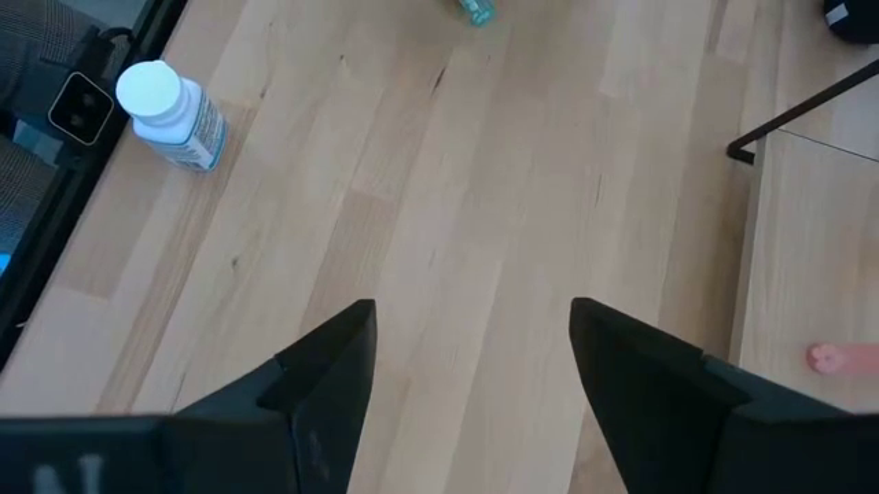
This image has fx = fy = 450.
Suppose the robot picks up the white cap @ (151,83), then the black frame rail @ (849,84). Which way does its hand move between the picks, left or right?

Right

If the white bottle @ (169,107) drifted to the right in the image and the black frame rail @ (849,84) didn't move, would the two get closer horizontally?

Yes

